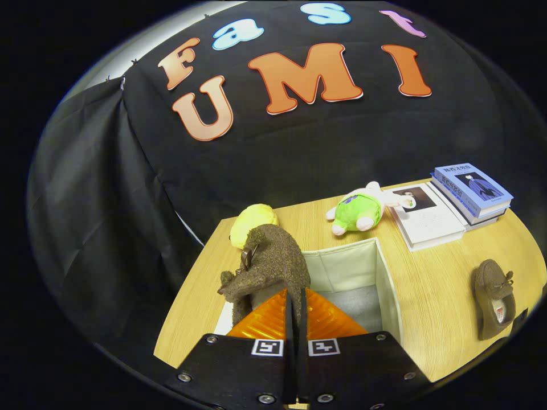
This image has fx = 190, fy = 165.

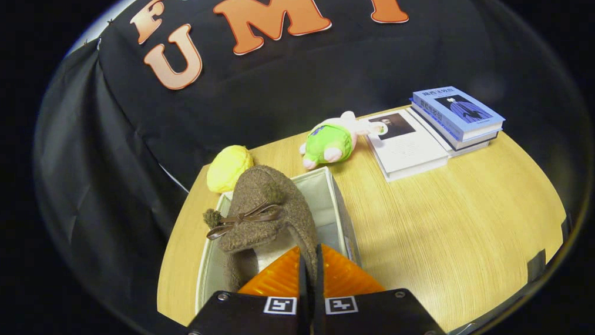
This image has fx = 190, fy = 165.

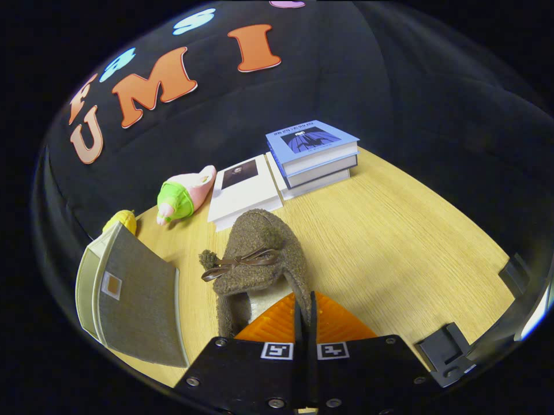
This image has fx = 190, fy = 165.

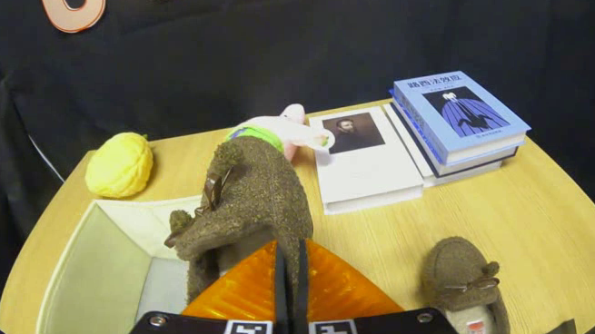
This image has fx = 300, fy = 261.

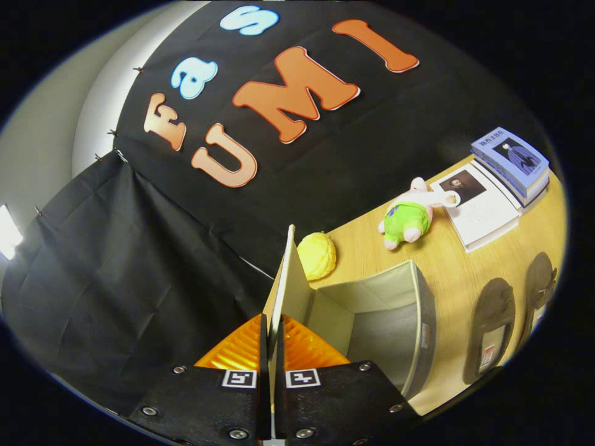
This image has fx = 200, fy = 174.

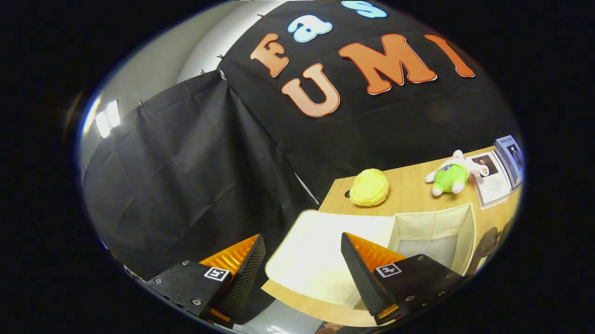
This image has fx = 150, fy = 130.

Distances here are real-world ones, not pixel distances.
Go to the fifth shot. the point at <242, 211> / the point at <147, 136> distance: 73 centimeters.
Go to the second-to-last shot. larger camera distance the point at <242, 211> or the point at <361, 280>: The point at <242, 211>.
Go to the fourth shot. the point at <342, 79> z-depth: 75 centimeters.
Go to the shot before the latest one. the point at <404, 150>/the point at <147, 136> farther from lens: The point at <147, 136>.
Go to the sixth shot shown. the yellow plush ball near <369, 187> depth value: 53 centimeters.
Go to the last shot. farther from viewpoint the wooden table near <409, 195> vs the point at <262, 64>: The point at <262, 64>.
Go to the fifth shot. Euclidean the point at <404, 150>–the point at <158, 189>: 127 centimeters.
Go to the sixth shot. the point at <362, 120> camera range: 66 centimeters.
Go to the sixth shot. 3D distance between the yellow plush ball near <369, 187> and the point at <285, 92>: 73 centimeters.
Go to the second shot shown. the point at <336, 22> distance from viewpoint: 47 centimeters.
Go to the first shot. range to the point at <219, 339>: 6 centimeters.
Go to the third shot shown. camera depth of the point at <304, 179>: 37 centimeters.
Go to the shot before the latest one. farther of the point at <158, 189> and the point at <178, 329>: The point at <158, 189>.
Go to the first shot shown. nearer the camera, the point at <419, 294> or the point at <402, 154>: The point at <419, 294>.
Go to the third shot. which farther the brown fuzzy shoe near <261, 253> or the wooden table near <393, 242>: The wooden table.
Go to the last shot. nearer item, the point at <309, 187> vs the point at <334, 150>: The point at <334, 150>.
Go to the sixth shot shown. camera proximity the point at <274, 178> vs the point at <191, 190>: The point at <191, 190>.
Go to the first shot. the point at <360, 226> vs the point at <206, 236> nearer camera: The point at <360, 226>.
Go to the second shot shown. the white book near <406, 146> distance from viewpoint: 41 centimeters.
